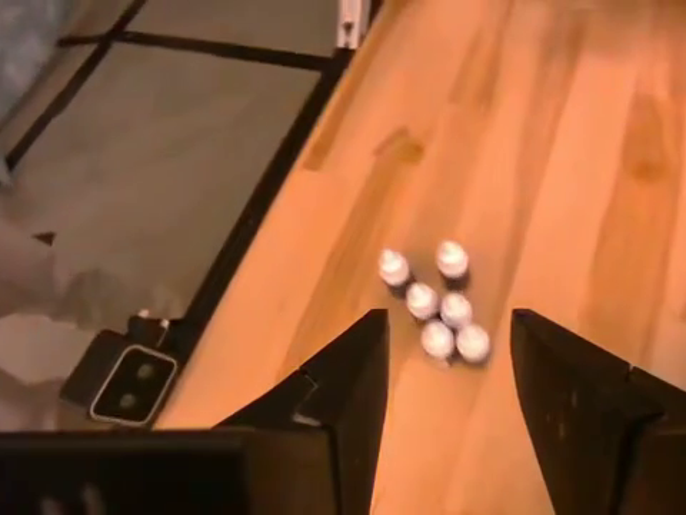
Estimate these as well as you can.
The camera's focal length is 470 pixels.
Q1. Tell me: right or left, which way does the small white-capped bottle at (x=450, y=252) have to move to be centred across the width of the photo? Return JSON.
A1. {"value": "left"}

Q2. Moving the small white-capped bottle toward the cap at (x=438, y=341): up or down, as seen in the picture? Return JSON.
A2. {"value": "down"}

